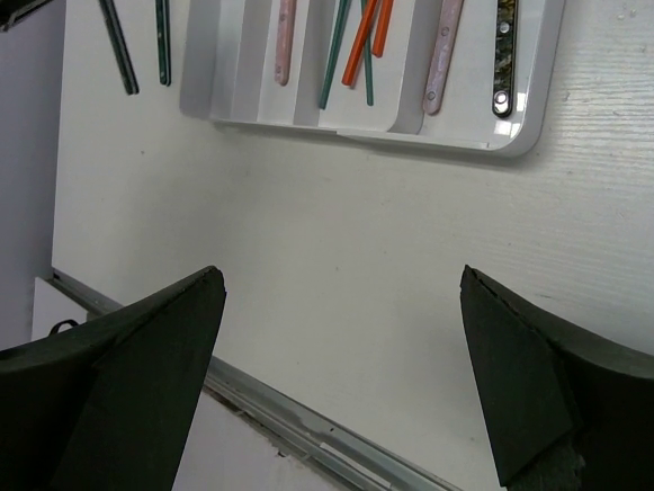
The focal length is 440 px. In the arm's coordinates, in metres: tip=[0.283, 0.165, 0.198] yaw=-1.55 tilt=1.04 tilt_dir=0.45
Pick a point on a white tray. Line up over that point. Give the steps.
White tray: pixel (229, 79)
Spot straight below the gripper: (506, 258)
Offset right in the image ~ -0.281 m
Offset up in the image ~ 0.174 m
Image right, in the arm's axes = (cos(yaw), sin(yaw)) = (cos(-1.55), sin(-1.55)) = (0.021, -1.000)
Image up, in the arm's axes = (-sin(yaw), cos(yaw)) = (1.000, 0.021)
Move = offset right * image right + offset up * image up = -0.281 * (0.021, -1.000) + 0.174 * (1.000, 0.021) = (0.168, 0.285) m
New position = tip + move = (0.283, 0.165) + (0.168, 0.285) = (0.451, 0.450) m
Distance to move = sqrt(0.168**2 + 0.285**2) = 0.331 m
Already lined up (within 0.02 m)? 0.331 >= 0.02, so no
